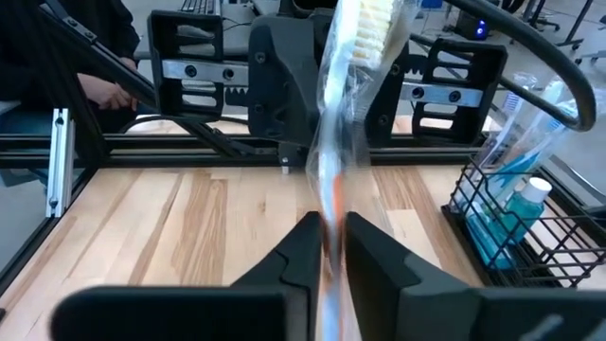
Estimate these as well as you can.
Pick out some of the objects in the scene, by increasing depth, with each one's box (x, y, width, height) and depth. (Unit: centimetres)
1. blue mouthwash bottle: [466, 202, 49, 68], 33.3 cm
2. blue mouthwash bottle: [490, 177, 62, 67], 35.2 cm
3. black wire basket: [442, 161, 164, 127], 35.5 cm

